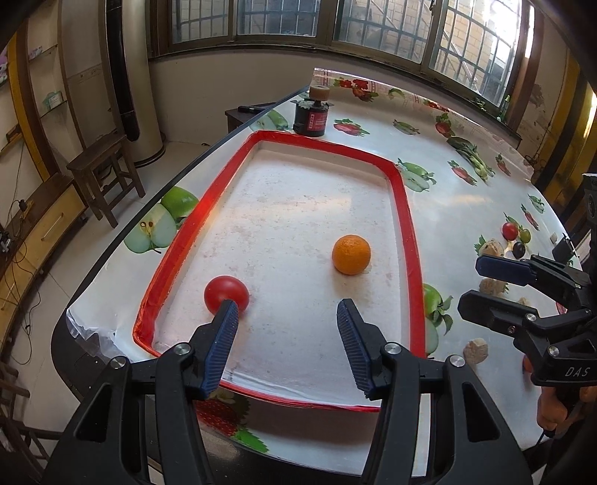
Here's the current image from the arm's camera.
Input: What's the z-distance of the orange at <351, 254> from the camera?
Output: 18.4cm.
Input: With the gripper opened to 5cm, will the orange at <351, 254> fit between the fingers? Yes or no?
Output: Yes.
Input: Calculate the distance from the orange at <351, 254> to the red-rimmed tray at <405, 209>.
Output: 10.7cm.
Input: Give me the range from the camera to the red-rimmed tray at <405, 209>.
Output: 23.4cm.
